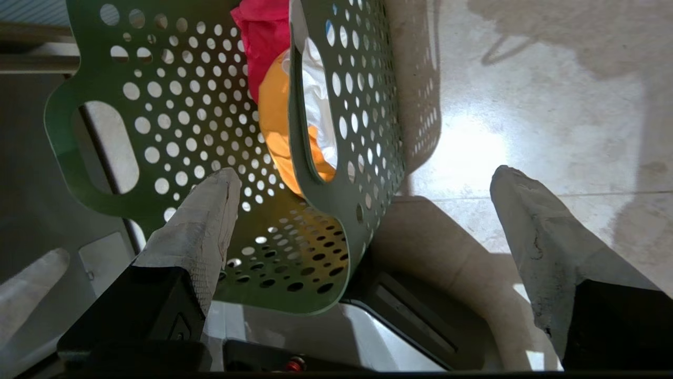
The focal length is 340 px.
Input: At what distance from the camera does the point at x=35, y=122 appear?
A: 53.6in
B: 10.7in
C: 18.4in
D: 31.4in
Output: D
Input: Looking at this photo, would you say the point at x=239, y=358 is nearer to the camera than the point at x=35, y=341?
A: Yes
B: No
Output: A
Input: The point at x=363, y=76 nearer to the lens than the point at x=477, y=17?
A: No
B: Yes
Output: B
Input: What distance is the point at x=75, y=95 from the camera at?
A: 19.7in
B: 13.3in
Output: B
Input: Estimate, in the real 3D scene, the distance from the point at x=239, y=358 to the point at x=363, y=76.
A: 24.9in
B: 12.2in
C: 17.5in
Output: C
